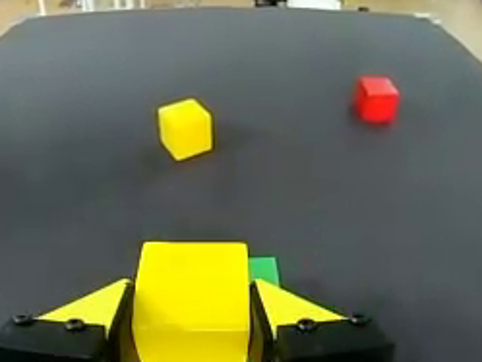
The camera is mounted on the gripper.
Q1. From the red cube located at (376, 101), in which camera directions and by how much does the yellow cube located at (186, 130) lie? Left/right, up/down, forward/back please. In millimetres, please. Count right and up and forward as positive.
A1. -160, -26, -32

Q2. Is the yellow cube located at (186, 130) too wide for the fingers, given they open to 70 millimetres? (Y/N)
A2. N.

